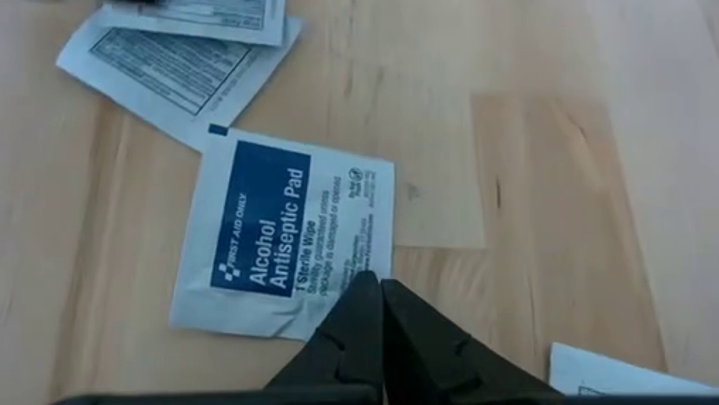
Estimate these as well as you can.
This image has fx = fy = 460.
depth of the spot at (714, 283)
about 5.5 in
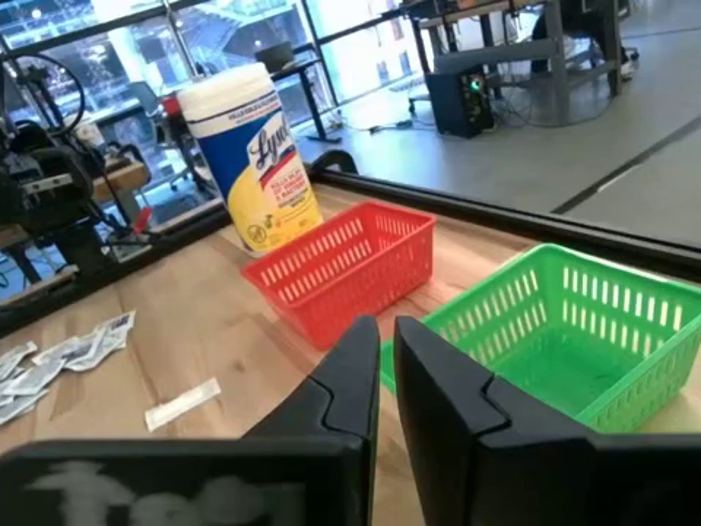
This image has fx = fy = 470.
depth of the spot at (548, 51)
about 105.9 in
